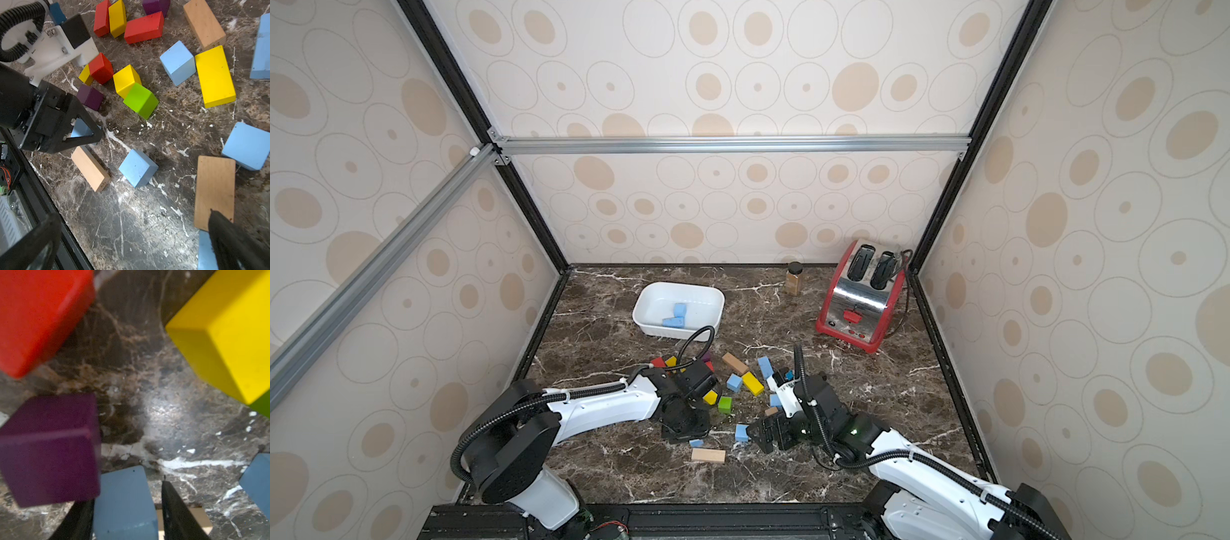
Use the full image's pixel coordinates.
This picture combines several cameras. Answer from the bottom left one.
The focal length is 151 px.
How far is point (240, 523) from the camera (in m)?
0.151
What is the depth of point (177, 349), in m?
0.068
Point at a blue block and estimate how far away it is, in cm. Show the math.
Position in the image: (122, 512)
Edges: (94, 502), (153, 502)
Span in pixels = 153 - 94 = 59 px
Actual span: about 3.1 cm
Depth = focal length * actual span / span in pixels = 151 * 3.1 / 59 = 7.9 cm
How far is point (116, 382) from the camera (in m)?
0.070
